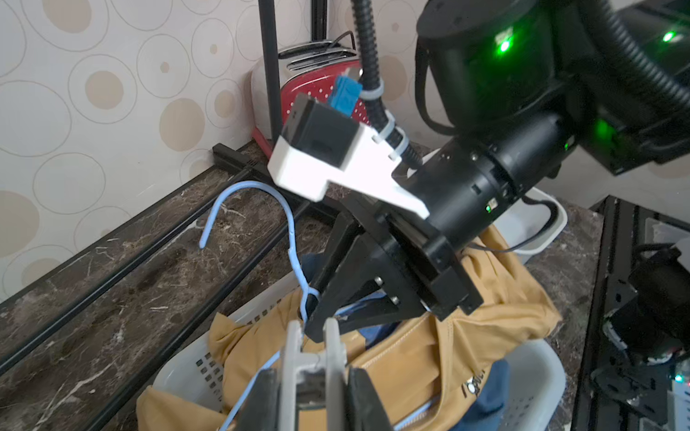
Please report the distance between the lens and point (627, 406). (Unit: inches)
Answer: 16.4 inches
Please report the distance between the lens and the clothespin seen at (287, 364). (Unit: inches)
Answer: 3.9 inches
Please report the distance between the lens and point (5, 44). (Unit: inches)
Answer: 13.6 inches
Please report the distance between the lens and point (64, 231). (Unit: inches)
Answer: 19.4 inches
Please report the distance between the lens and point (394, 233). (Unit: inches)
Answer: 7.8 inches
